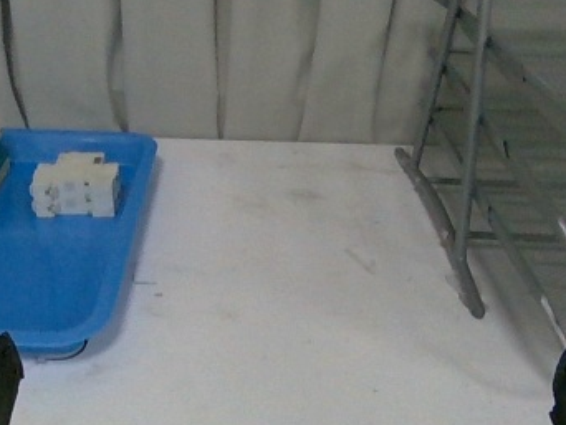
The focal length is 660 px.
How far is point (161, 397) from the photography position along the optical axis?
42.9 centimetres

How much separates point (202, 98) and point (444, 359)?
38.6 centimetres

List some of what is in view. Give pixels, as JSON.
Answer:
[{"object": "rack", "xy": [548, 144]}]

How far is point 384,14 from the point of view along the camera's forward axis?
671 mm

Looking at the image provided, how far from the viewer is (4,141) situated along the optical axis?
673mm

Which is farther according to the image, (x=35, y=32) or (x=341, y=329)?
(x=35, y=32)

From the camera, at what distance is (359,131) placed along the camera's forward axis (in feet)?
2.48

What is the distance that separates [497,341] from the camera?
1.650 feet

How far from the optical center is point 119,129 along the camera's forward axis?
737mm

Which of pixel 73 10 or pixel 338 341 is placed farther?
pixel 73 10

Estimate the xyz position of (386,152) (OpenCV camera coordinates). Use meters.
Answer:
(0.115, -0.067, 0.759)

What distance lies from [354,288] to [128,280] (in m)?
0.18

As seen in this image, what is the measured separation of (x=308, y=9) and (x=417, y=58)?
0.421ft

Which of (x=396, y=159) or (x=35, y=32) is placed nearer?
(x=35, y=32)

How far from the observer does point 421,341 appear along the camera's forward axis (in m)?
0.50

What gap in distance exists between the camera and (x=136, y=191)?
0.60m

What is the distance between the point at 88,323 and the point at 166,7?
0.35 m

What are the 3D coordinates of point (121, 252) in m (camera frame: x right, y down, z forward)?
(-0.129, 0.032, 0.519)
